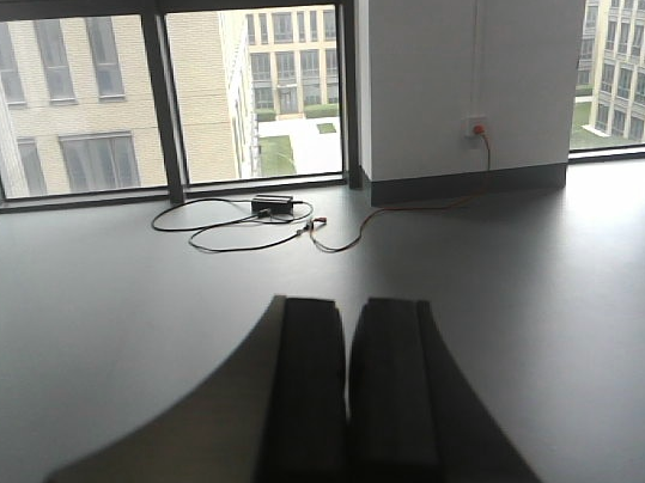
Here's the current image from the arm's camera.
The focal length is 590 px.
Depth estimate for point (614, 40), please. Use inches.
Approximately 109.1 inches.
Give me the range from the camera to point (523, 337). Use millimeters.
Maybe 1642 millimeters.
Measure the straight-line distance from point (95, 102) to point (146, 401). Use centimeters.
About 158.6 centimeters, straight-line.
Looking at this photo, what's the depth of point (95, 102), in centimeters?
It's roughly 259.8 centimeters from the lens.
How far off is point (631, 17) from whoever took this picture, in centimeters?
Looks like 272.9 centimeters.
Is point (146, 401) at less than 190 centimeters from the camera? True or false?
True
